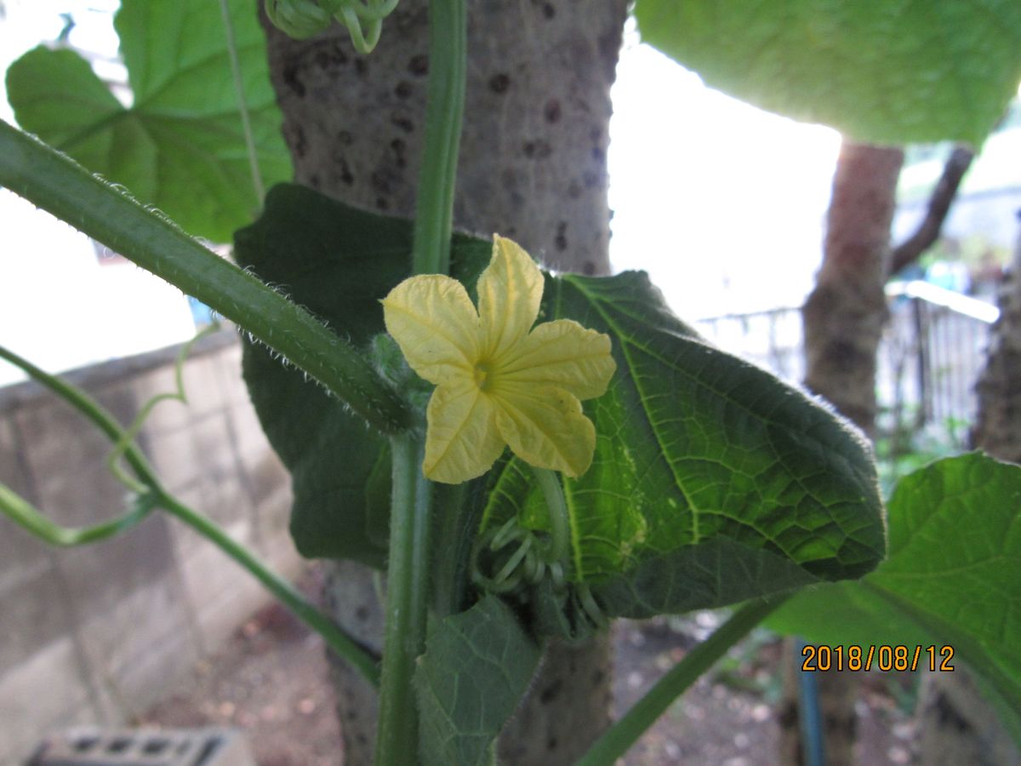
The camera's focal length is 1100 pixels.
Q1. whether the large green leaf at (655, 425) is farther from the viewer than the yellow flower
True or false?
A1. True

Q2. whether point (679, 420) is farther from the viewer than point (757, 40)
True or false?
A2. False

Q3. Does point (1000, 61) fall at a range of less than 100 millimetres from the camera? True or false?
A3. False

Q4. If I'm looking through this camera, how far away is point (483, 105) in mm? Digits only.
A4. 213

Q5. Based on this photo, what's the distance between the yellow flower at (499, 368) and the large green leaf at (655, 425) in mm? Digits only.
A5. 40

